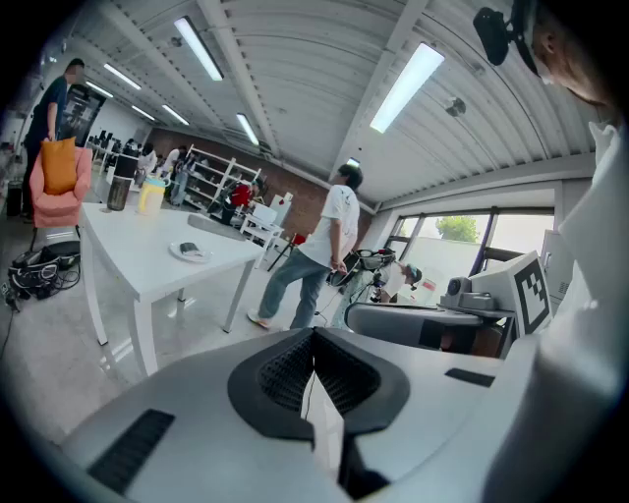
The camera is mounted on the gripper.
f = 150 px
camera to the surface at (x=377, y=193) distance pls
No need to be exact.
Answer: 154 in
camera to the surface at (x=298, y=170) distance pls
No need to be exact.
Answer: 161 in
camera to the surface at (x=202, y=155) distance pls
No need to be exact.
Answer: 145 in
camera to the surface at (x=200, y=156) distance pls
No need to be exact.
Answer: 145 in
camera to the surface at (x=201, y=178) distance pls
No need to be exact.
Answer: 144 in
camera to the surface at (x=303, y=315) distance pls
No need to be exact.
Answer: 51 in
